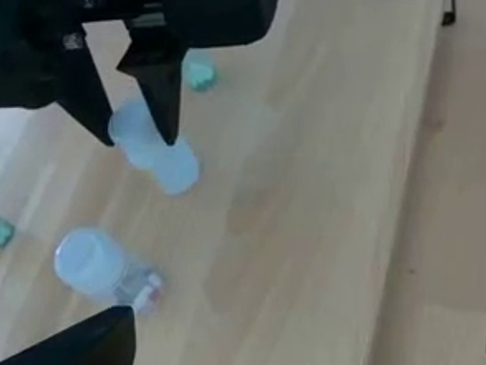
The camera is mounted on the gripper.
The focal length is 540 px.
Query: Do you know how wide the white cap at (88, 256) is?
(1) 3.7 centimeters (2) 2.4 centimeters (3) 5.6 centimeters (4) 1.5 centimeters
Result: (1)
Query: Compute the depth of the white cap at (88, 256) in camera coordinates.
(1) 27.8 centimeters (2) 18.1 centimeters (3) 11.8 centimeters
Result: (1)
